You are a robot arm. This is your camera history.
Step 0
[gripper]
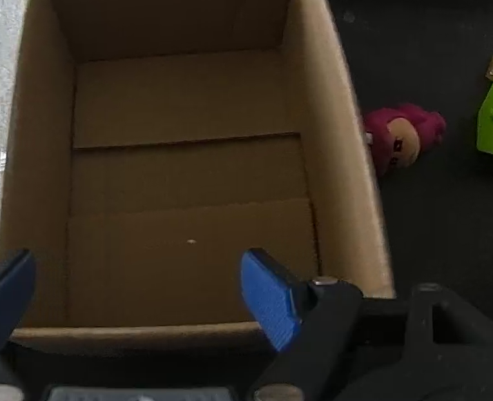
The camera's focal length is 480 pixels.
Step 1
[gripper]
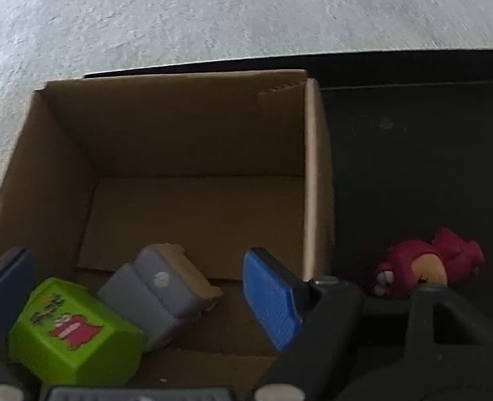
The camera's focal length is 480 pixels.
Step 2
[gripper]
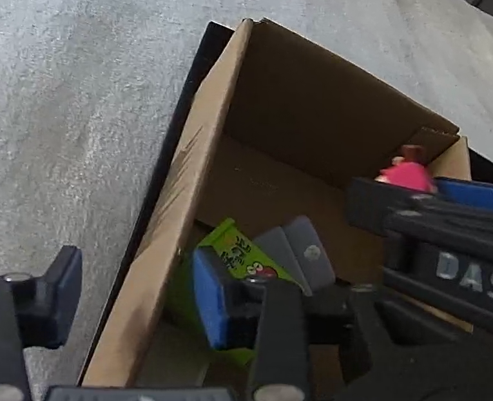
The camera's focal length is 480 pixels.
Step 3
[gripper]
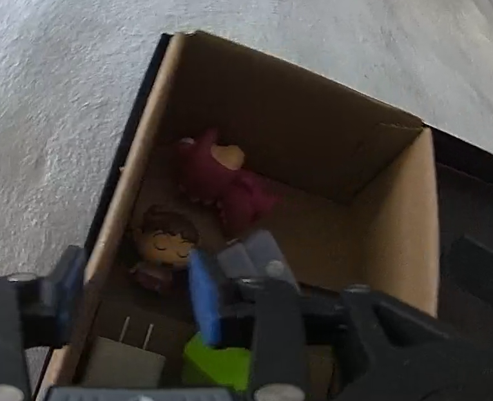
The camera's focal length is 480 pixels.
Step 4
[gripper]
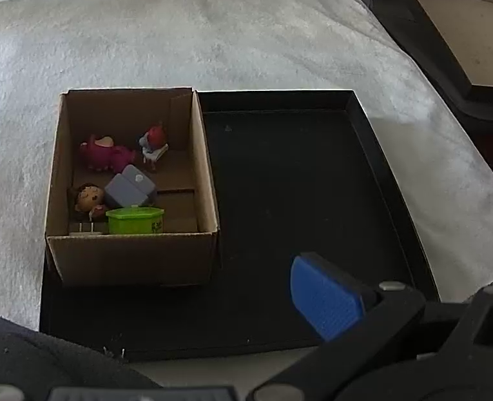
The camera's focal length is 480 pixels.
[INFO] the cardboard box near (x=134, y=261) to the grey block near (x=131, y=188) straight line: 9.8 centimeters.
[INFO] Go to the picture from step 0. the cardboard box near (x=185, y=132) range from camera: 28.9 centimeters.
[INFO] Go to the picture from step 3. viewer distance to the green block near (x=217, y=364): 19.7 centimeters.
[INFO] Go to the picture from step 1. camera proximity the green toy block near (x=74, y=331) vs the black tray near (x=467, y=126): The green toy block.
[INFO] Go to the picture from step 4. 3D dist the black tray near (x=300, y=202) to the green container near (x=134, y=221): 21.8 centimeters.
